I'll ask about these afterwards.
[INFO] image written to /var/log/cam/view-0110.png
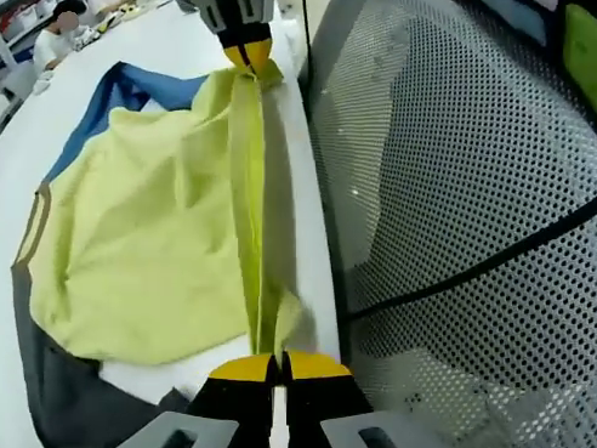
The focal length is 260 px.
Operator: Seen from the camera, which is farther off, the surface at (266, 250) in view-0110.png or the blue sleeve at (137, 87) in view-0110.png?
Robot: the blue sleeve at (137, 87) in view-0110.png
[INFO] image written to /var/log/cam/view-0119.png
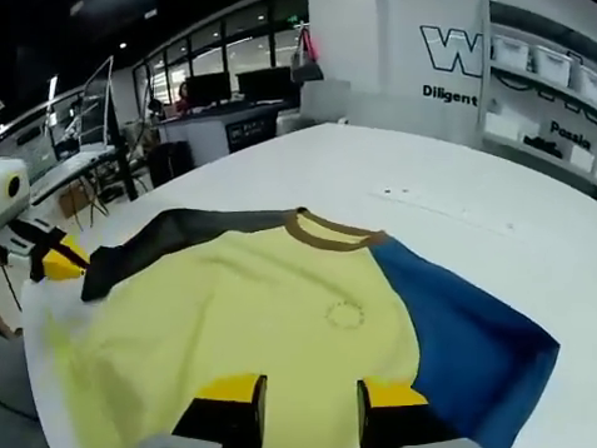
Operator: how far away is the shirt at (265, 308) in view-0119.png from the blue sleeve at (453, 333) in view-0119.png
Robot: 17.4 centimetres
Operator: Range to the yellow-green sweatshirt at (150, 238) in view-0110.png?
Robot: 18.5 centimetres
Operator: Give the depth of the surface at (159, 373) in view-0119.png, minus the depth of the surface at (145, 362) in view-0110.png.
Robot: 3.8 centimetres
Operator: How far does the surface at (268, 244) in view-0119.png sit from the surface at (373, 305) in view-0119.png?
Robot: 15.1 centimetres
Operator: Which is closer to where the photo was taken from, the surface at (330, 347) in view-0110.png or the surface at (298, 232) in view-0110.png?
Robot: the surface at (330, 347) in view-0110.png
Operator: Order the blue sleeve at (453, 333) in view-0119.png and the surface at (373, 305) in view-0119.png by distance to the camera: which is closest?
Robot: the blue sleeve at (453, 333) in view-0119.png
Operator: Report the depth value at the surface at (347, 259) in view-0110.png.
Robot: 18.1 centimetres
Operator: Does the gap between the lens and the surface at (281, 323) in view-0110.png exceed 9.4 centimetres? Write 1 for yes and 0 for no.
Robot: 1
